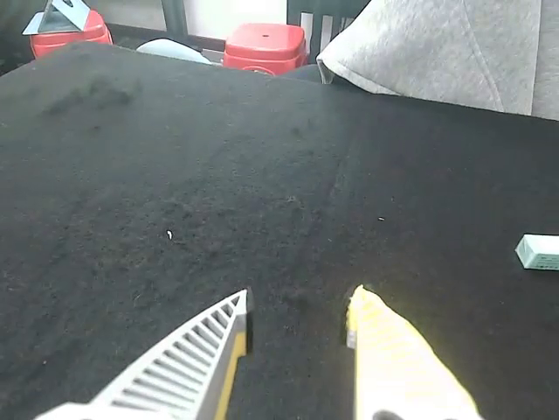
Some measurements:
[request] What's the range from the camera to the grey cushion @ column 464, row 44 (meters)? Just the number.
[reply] 0.361
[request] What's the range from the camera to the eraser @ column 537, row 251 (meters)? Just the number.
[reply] 0.235
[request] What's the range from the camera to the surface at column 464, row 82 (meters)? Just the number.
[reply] 0.382
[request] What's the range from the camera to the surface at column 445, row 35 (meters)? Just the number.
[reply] 0.361
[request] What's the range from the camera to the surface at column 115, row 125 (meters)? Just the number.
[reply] 0.336
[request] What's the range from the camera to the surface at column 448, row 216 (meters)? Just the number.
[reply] 0.275
